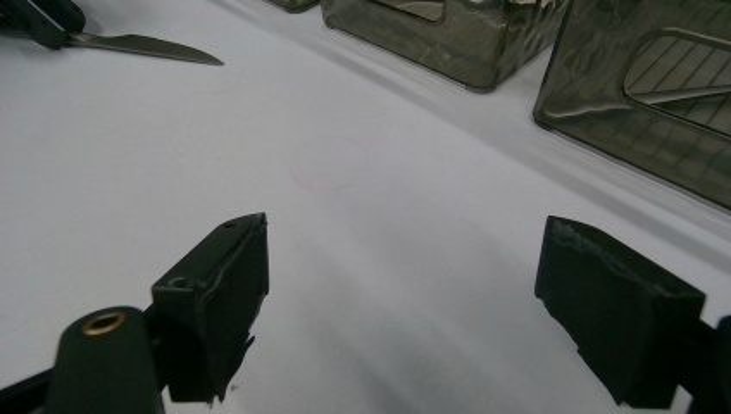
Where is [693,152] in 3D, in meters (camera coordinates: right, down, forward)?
(0.136, -0.023, 0.154)

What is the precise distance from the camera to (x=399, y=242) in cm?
16.0

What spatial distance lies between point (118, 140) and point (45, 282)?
0.091 m

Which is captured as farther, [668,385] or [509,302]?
[509,302]

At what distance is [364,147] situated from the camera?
198mm

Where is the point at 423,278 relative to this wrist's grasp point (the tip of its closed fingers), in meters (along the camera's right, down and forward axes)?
(0.014, 0.022, 0.036)

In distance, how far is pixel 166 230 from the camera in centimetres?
17.2

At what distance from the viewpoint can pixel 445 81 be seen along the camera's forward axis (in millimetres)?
231

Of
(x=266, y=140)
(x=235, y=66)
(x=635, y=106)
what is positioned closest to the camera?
(x=635, y=106)

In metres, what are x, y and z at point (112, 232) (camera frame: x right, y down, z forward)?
(-0.117, 0.012, 0.173)

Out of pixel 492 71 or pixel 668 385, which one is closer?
pixel 668 385

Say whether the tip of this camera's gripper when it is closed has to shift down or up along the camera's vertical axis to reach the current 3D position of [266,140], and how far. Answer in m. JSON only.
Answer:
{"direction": "up", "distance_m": 0.043}

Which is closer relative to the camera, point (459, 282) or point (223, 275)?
point (223, 275)

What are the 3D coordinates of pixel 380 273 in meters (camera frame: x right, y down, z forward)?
(0.006, 0.027, 0.151)

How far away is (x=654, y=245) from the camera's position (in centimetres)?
15.2

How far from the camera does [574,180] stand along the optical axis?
17.6 centimetres

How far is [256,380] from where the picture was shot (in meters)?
0.128

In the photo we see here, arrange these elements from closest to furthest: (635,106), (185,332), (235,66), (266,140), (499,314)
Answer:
(185,332)
(499,314)
(635,106)
(266,140)
(235,66)

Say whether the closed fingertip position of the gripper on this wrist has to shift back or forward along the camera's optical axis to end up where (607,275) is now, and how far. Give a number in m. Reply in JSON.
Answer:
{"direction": "back", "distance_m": 0.039}

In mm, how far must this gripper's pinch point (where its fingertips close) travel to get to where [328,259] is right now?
52

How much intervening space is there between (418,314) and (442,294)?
13 millimetres

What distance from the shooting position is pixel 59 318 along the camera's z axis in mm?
147

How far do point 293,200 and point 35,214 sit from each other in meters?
0.129

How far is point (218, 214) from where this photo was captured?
176 millimetres

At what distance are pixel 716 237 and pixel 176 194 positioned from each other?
240mm

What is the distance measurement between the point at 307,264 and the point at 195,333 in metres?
0.092

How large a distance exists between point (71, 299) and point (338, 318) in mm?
111
